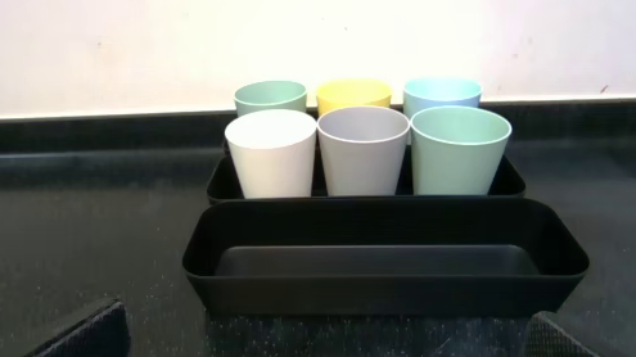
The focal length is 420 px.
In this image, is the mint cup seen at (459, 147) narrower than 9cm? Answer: Yes
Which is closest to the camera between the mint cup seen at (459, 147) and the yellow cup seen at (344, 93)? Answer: The mint cup
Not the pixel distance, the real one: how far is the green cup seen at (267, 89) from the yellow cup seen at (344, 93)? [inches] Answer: 3.1in
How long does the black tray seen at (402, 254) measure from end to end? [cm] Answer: 25.9cm
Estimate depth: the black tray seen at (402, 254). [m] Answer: 0.326m
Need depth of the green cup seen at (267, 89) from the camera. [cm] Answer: 42.8cm
